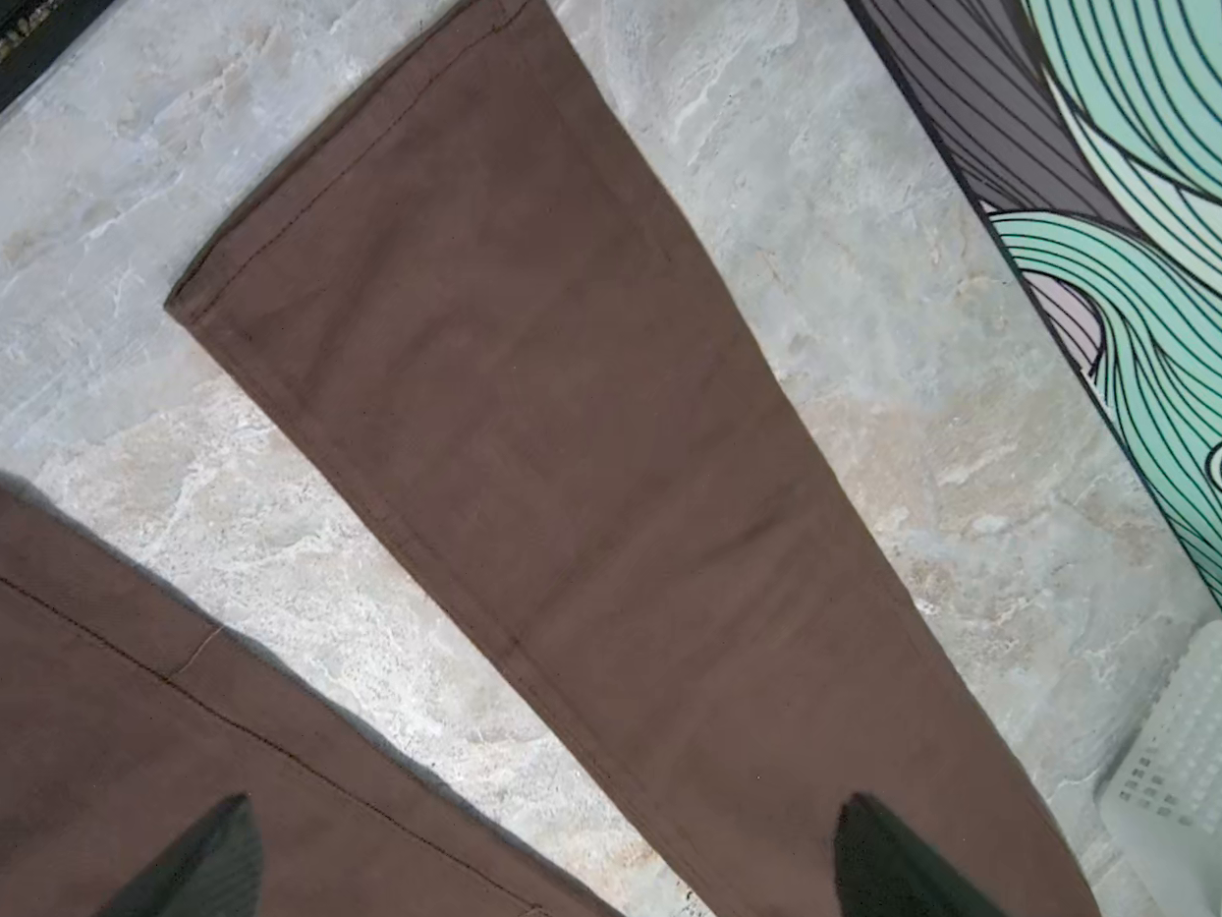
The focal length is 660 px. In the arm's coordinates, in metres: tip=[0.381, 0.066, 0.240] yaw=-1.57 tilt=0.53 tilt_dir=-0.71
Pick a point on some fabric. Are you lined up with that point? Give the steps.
Fabric: pixel (459, 299)
Going straight down, the gripper lands at: (365, 529)
Error right in the picture ≈ 0.046 m
Error up in the picture ≈ 0.100 m
Picture right, in the arm's axes = (cos(yaw), sin(yaw)) = (cos(-1.57), sin(-1.57)) = (0.001, -1.000)
Picture up, in the arm's axes = (-sin(yaw), cos(yaw)) = (1.000, 0.001)
Move = error right × picture right + error up × picture up = 0.046 × (0.001, -1.000) + 0.100 × (1.000, 0.001) = (0.100, -0.046) m
New position = tip + move = (0.381, 0.066) + (0.100, -0.046) = (0.481, 0.020) m
Length of the move = √(0.100² + (-0.046)²) = 0.110 m
Lined up (within 0.02 m)? 0.110 ≥ 0.02, so no
